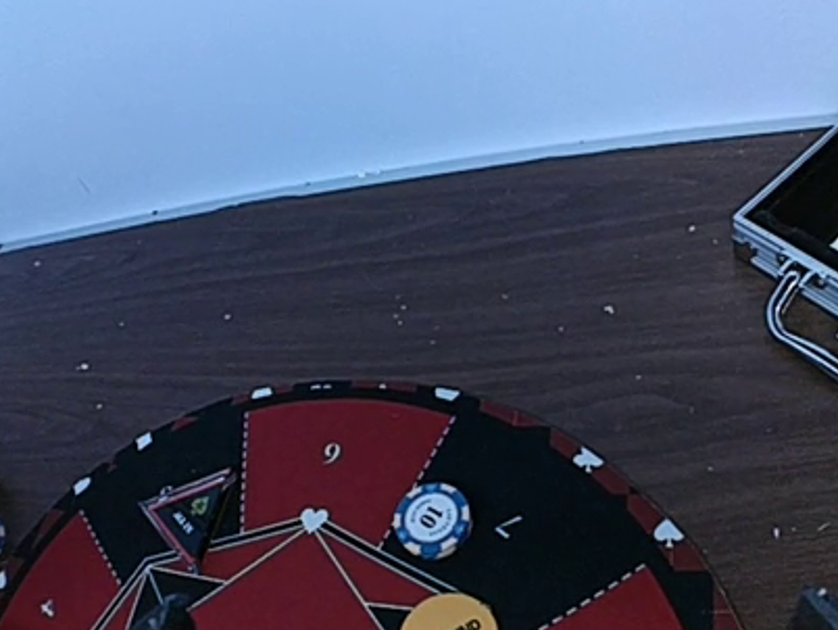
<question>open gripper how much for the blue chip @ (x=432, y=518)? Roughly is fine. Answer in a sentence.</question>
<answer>I'd put it at 0.04 m.</answer>
